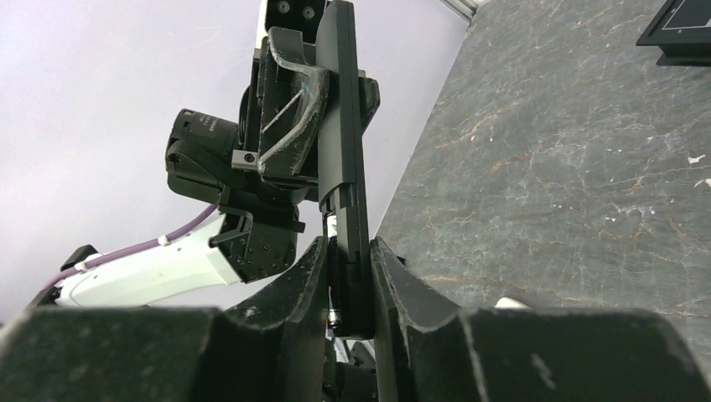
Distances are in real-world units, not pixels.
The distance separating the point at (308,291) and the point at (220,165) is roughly 226 mm.
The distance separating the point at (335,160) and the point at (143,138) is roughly 657 mm.
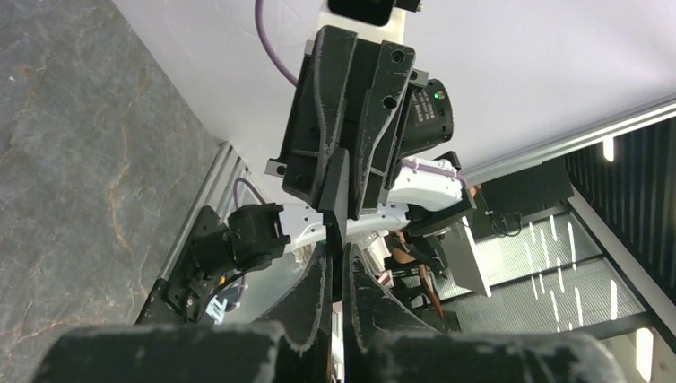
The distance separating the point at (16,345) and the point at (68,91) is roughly 301 mm.
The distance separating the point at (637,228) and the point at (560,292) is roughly 976 mm.
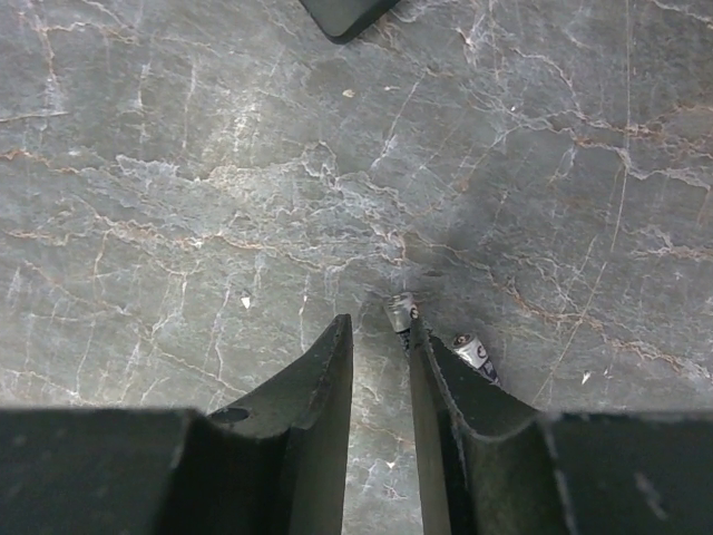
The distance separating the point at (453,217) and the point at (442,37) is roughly 53 mm.
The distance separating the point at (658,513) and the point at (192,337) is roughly 162 mm.
